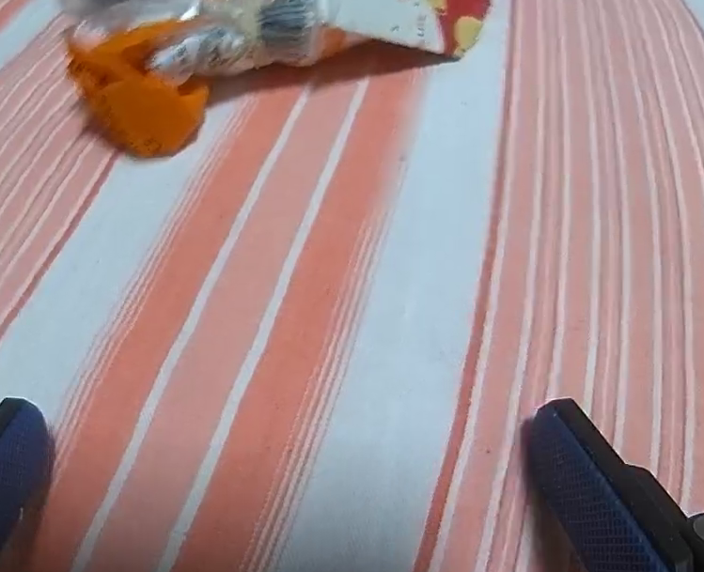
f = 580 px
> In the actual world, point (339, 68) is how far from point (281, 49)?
0.027 m
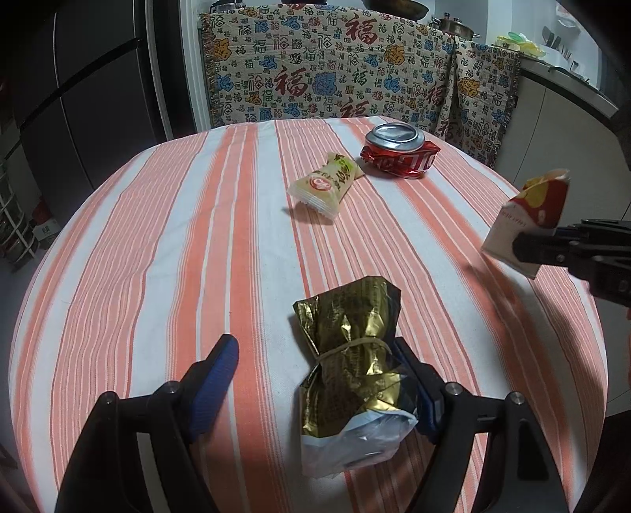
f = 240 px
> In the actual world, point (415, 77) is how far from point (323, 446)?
1.093 m
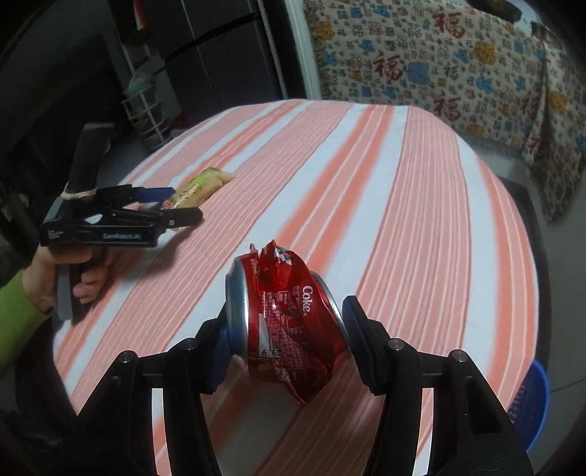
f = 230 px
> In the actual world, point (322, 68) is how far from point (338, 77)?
0.083 m
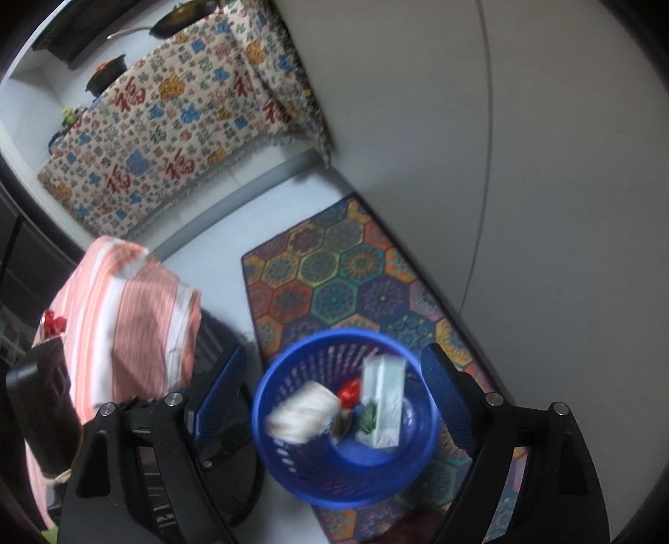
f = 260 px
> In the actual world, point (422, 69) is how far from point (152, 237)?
1.214 m
